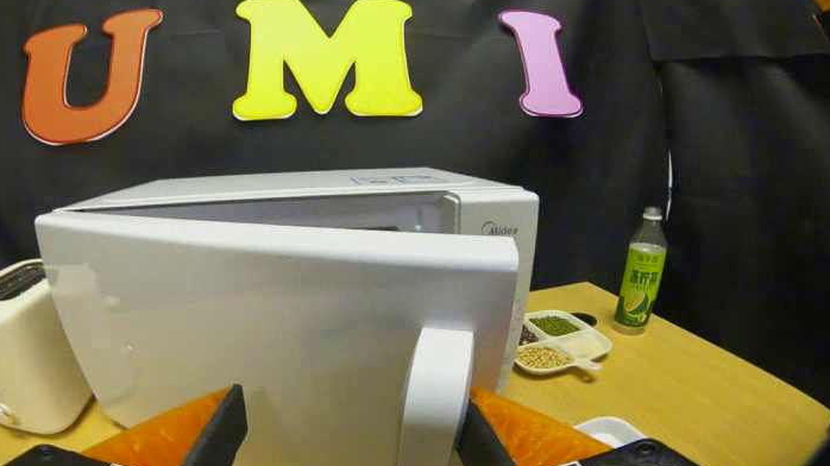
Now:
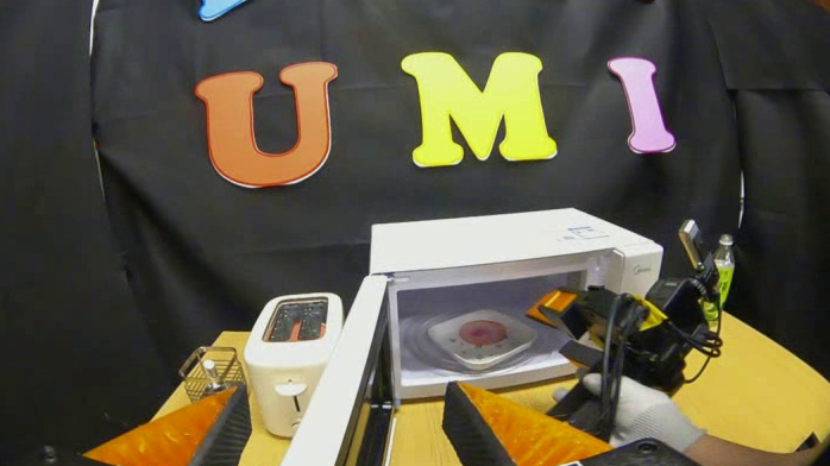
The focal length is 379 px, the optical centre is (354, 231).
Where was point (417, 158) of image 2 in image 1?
[239, 110]
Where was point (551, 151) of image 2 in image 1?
[414, 107]
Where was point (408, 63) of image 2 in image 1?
[244, 7]
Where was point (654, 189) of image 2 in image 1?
[556, 163]
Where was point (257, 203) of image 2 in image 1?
[62, 163]
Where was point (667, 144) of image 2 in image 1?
[572, 109]
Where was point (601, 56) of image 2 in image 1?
[491, 9]
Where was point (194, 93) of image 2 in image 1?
[22, 48]
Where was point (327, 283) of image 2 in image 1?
hidden
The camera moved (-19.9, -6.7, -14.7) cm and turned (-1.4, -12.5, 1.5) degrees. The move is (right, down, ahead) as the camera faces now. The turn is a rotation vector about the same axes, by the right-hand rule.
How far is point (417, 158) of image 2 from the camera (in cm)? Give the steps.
In image 1: (239, 110)
Lens distortion: too large to triangulate
Depth ≈ 74.7 cm
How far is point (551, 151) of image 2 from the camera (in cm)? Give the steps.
In image 1: (414, 107)
Lens distortion: too large to triangulate
Depth ≈ 74.5 cm
